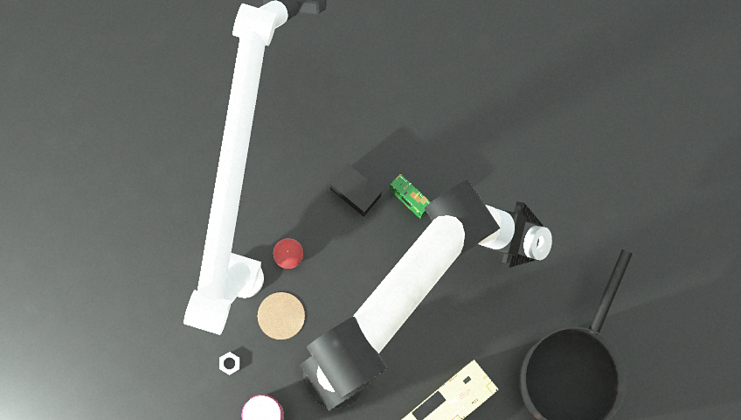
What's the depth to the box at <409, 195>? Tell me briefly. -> About 3.14 metres.
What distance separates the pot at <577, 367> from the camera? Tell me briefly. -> 3.16 metres or so.
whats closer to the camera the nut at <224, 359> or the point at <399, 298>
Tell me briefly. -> Pretty sure it's the point at <399, 298>.
